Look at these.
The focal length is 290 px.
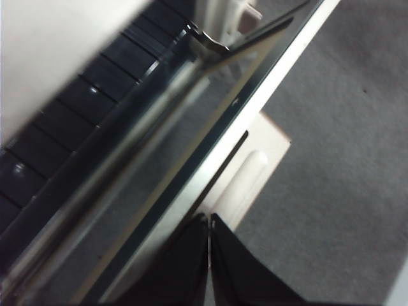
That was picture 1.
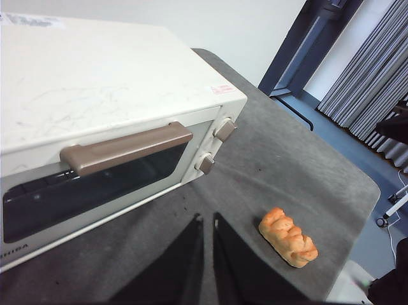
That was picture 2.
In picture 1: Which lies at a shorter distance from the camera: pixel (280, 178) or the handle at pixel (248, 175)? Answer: Depth-wise, of pixel (280, 178) and the handle at pixel (248, 175), the nearer is the handle at pixel (248, 175).
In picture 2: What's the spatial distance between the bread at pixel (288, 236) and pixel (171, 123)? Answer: The bread at pixel (288, 236) and pixel (171, 123) sit about 0.291 meters from each other.
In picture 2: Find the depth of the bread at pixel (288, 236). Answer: The bread at pixel (288, 236) has a depth from the camera of 0.477 meters.
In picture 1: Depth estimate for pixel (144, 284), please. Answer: The image puts pixel (144, 284) at a depth of 0.073 meters.
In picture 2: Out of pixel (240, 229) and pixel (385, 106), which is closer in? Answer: Comparing pixel (240, 229) with pixel (385, 106), the nearer to the camera is pixel (240, 229).
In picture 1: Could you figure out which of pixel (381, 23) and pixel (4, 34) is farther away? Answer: Depth comparison of pixel (381, 23) and pixel (4, 34): the farther is pixel (381, 23).
